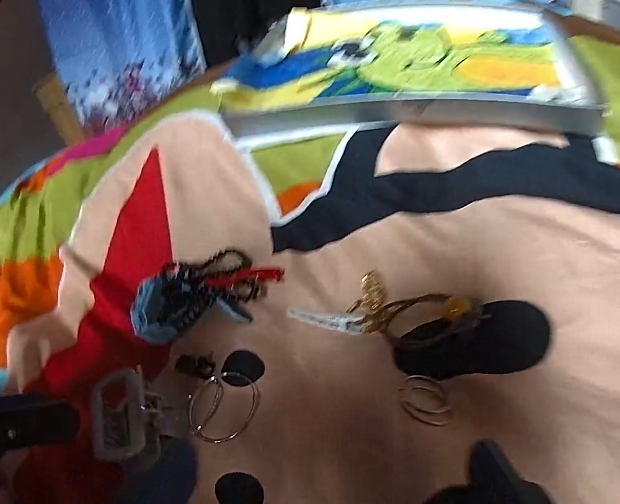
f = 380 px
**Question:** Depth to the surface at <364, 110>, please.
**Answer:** 30.6 cm

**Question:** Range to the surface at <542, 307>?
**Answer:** 20.2 cm

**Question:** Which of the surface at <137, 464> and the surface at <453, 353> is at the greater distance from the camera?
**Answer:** The surface at <453, 353>

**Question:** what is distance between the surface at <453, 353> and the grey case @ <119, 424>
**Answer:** 20.0 cm

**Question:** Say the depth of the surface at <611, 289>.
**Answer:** 18.0 cm

